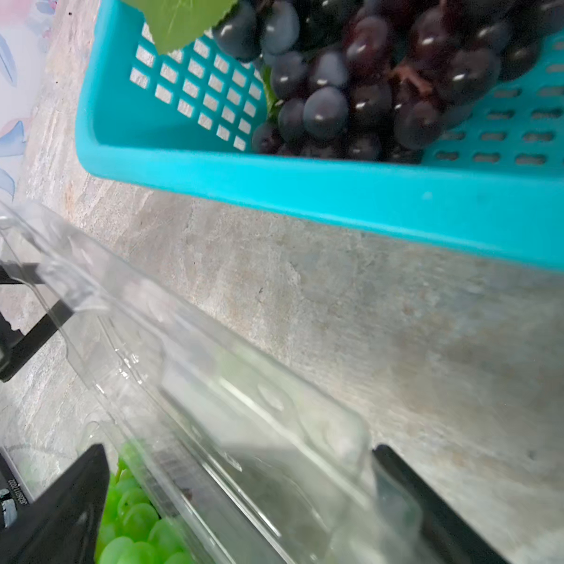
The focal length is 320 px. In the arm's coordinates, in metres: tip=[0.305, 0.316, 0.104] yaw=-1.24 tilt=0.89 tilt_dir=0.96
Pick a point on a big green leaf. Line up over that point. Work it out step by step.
Big green leaf: at (180, 20)
Going straight down, the gripper lands at: (354, 417)
Offset right in the image ≈ -0.021 m
Offset up in the image ≈ 0.147 m
Image right, in the arm's axes = (cos(yaw), sin(yaw)) = (cos(-1.24), sin(-1.24)) = (0.325, -0.946)
Image up, in the arm's axes = (-sin(yaw), cos(yaw)) = (0.946, 0.325)
Move = offset right × image right + offset up × image up = -0.021 × (0.325, -0.946) + 0.147 × (0.946, 0.325) = (0.132, 0.068) m
New position = tip + move = (0.305, 0.316) + (0.132, 0.068) = (0.437, 0.384) m
Distance to move = √(0.132² + 0.068²) = 0.148 m
Lined up to begin with (within 0.02 m)? 0.148 ≥ 0.02, so no
